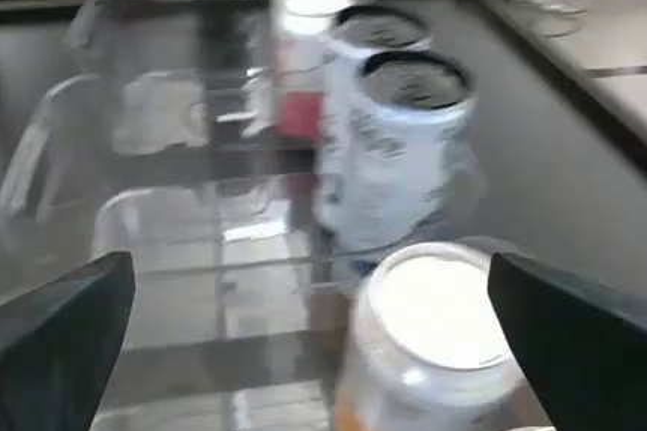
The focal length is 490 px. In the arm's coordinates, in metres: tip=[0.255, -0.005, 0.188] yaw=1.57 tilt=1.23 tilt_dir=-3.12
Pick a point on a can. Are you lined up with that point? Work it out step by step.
Can: pixel (431, 376)
Spot straight below the gripper: below the image
Error right in the image: about 0.044 m
Error up in the image: about 0.014 m
Image right, in the arm's axes = (cos(yaw), sin(yaw)) = (cos(1.57), sin(1.57)) = (0.001, 1.000)
Image up, in the arm's axes = (-sin(yaw), cos(yaw)) = (-1.000, 0.001)
Move = error right * image right + error up * image up = 0.044 * (0.001, 1.000) + 0.014 * (-1.000, 0.001) = (-0.014, 0.044) m
New position = tip + move = (0.255, -0.005) + (-0.014, 0.044) = (0.241, 0.039) m
Distance to move = sqrt((-0.014)^2 + 0.044^2) = 0.046 m
Lined up (within 0.02 m)? 0.046 >= 0.02, so no
